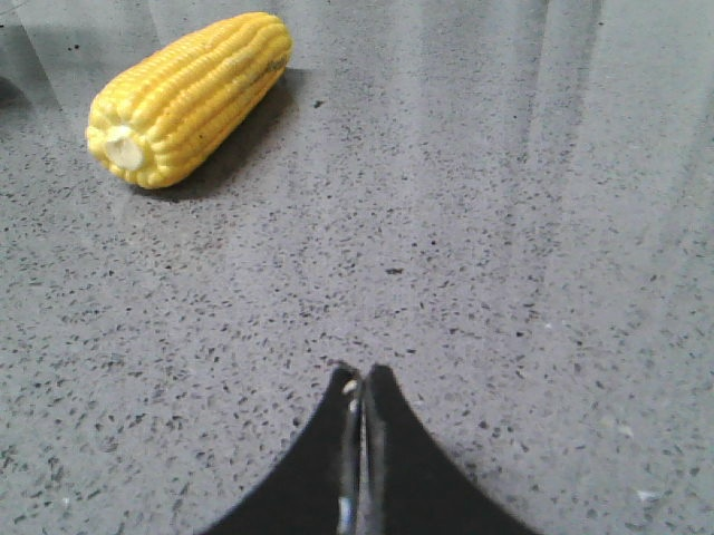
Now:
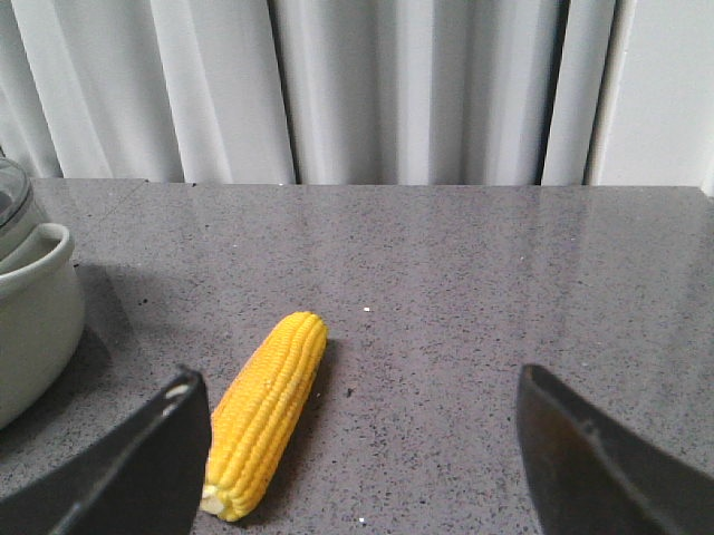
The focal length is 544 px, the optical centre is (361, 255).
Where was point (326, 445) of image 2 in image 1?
[286, 141]
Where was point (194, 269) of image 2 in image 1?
[139, 25]
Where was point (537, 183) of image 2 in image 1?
out of view
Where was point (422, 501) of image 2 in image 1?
[404, 178]
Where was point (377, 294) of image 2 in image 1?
[357, 38]
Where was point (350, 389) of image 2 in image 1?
[320, 101]
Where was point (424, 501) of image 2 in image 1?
[406, 178]
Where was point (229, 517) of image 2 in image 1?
[151, 179]
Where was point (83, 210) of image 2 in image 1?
out of view
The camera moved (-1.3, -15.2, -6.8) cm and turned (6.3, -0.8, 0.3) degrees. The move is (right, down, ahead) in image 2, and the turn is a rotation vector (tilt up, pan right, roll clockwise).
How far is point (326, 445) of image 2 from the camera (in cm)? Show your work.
Match in image 1: (286, 141)
Lens distortion: small
Without the rotation = (286, 141) rotated by (-6.3, 0.8, -0.3) degrees = (294, 203)
Disparity in y = 203 − 445 = -242 px
Pixels from centre = 203 − 255 = -52 px
Depth = (focal length × move down − pixels from centre × move ahead) / disparity = (544 × (-15.2) − (-52) × (-6.8)) / (-242) = (-8268.8 − 353.6) / (-242) = -8622.4 / (-242) = 35.6 cm
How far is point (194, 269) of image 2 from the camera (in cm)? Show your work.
Match in image 1: (139, 25)
Lens distortion: small
Without the rotation = (139, 25) rotated by (-6.3, 0.8, -0.3) degrees = (155, 95)
Disparity in y = 95 − 269 = -174 px
Pixels from centre = 95 − 255 = -160 px
Depth = (focal length × move down − pixels from centre × move ahead) / disparity = (544 × (-15.2) − (-160) × (-6.8)) / (-174) = (-8268.8 − 1088) / (-174) = -9356.8 / (-174) = 53.8 cm
